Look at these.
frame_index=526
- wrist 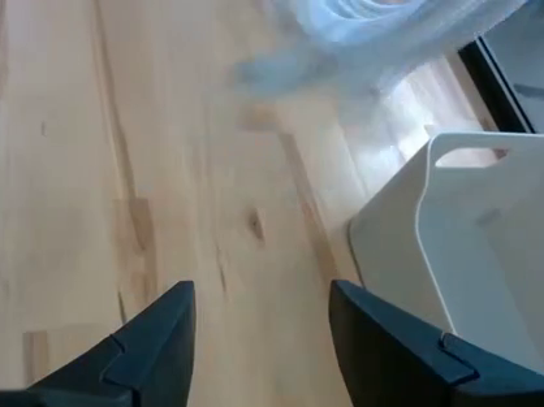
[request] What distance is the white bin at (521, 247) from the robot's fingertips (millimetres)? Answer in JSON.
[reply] {"value_mm": 265}
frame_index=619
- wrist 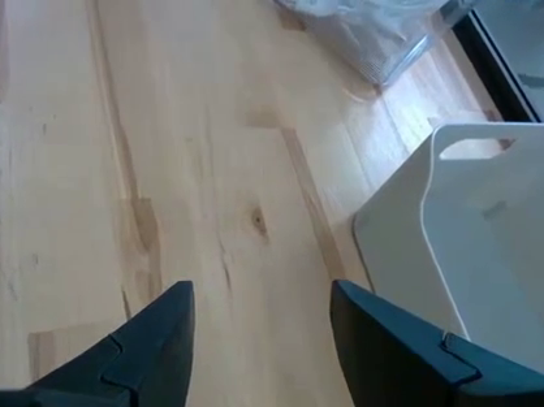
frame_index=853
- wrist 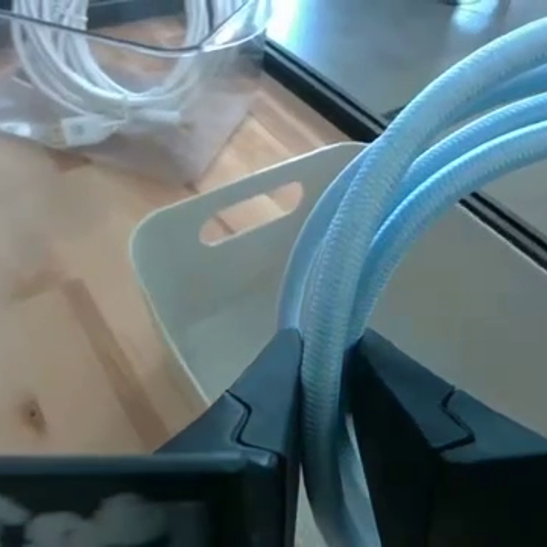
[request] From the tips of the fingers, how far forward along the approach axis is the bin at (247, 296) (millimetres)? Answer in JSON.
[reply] {"value_mm": 152}
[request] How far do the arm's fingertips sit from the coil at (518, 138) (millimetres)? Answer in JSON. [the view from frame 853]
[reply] {"value_mm": 57}
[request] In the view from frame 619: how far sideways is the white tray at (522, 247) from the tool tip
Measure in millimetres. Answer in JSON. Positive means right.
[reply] {"right_mm": 192}
